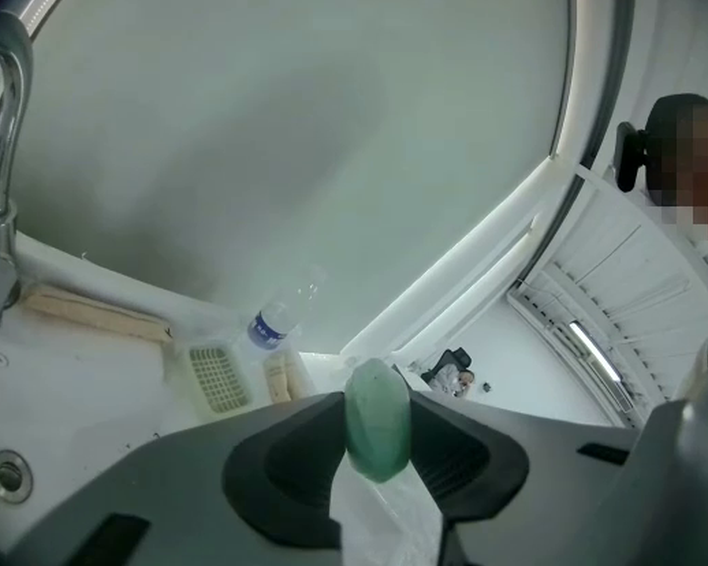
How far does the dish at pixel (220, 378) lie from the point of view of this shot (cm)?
Around 26.8cm.
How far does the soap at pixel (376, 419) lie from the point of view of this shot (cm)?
Around 8.1cm.
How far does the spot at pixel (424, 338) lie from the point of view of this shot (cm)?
Around 199.6cm.
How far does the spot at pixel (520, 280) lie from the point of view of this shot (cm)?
Around 274.7cm.
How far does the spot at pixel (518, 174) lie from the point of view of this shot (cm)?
Around 92.7cm.
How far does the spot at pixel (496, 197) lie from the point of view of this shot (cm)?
Around 98.2cm.
